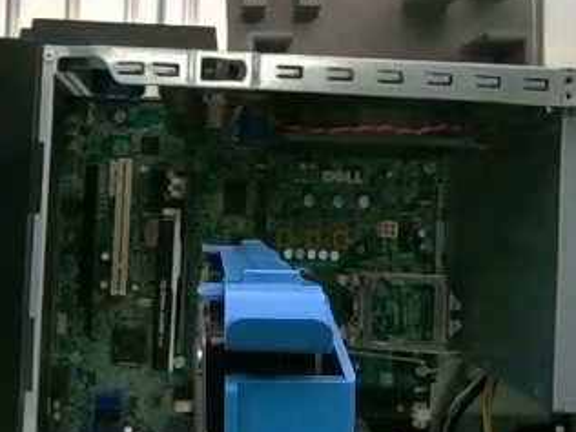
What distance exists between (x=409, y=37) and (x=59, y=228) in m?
0.26

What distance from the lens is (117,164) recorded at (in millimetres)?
443

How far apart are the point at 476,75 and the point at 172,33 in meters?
0.14

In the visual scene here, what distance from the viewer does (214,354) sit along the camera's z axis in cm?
12.3

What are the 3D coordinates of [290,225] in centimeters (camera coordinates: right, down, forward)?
(0.1, 0.5, 47.1)

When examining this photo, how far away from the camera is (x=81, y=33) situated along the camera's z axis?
0.32 m

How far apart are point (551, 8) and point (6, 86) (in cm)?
38.3

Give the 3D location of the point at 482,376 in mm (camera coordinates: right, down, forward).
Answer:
(122, 101, 481)

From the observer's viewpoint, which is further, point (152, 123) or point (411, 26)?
point (411, 26)

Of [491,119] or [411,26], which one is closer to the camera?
[491,119]

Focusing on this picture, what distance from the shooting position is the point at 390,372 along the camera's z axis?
1.578 feet

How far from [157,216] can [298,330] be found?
0.35 meters

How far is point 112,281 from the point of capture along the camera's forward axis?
441 mm

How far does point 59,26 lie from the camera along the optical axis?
12.73 inches

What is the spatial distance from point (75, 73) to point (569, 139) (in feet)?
0.79

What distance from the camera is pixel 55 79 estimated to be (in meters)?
0.30

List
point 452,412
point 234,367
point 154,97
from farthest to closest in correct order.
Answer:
point 452,412 → point 154,97 → point 234,367

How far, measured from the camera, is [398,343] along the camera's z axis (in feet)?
1.54

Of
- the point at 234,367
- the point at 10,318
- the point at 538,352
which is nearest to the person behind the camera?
the point at 234,367

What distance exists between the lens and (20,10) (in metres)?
0.46

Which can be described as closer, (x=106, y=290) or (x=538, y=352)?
(x=538, y=352)

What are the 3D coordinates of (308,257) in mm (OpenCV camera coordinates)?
(12, 26, 468)

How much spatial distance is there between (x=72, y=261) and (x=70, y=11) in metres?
0.17
